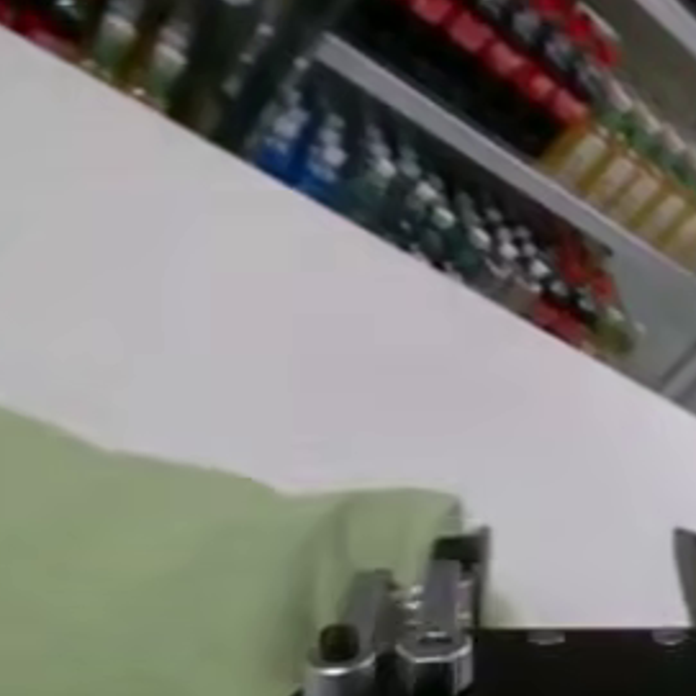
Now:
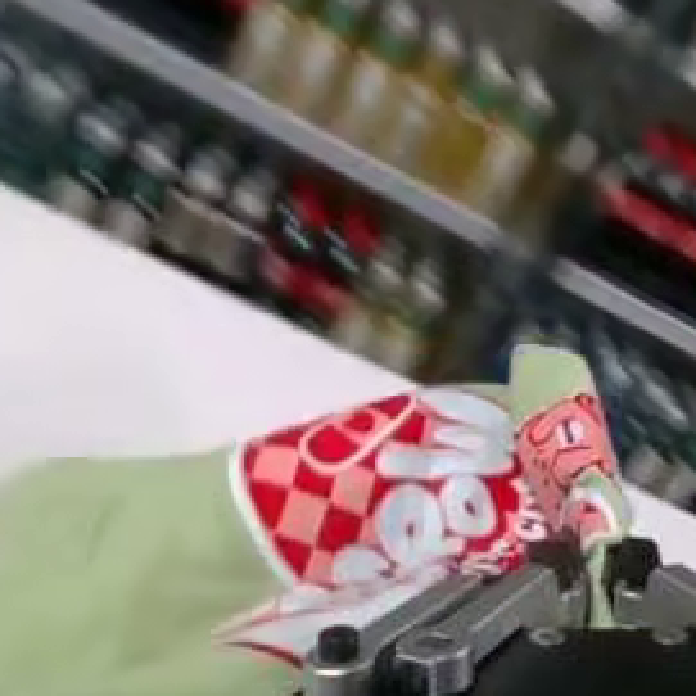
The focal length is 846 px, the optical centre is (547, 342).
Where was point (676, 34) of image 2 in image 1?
out of view
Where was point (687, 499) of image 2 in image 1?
hidden
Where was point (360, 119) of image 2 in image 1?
out of view
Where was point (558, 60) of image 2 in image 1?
out of view
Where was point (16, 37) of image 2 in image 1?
out of view
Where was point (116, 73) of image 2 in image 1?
out of view
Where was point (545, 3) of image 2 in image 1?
out of view
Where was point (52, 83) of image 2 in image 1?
out of view
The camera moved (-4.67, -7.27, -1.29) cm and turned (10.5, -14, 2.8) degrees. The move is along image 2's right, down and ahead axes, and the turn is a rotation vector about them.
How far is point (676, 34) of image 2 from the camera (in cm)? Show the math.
In image 1: out of view, so can't triangulate
Estimated depth: about 109.9 cm
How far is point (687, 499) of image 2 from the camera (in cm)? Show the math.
In image 1: hidden, so can't triangulate
Estimated depth: about 153.7 cm
